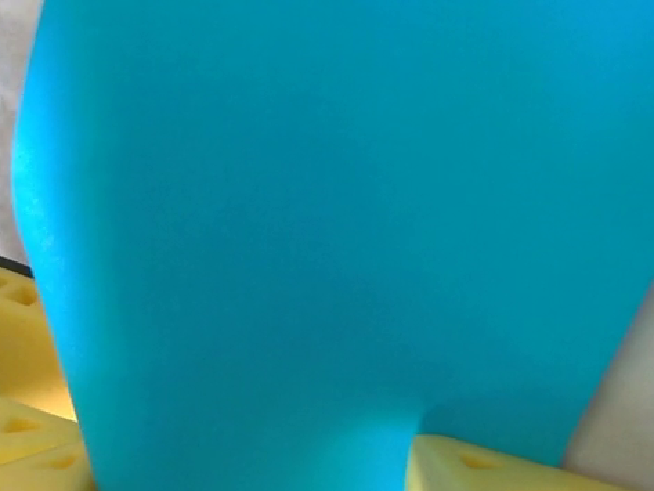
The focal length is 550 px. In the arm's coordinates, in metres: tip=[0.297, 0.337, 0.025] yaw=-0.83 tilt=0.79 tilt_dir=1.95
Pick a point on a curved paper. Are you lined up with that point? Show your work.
Curved paper: at (350, 194)
Spot straight below the gripper: (271, 460)
Offset right in the image ~ 0.014 m
Offset up in the image ~ 0.046 m
Image right, in the arm's axes = (cos(yaw), sin(yaw)) = (cos(-0.83), sin(-0.83)) = (0.675, -0.738)
Image up, in the arm's axes = (-sin(yaw), cos(yaw)) = (0.738, 0.675)
Move = offset right * image right + offset up * image up = 0.014 * (0.675, -0.738) + 0.046 * (0.738, 0.675) = (0.043, 0.021) m
Goal = tip + move = (0.297, 0.337) + (0.043, 0.021) = (0.340, 0.358) m
Distance to move = sqrt(0.043**2 + 0.021**2) = 0.048 m
Lined up (within 0.02 m)? 0.048 >= 0.02, so no
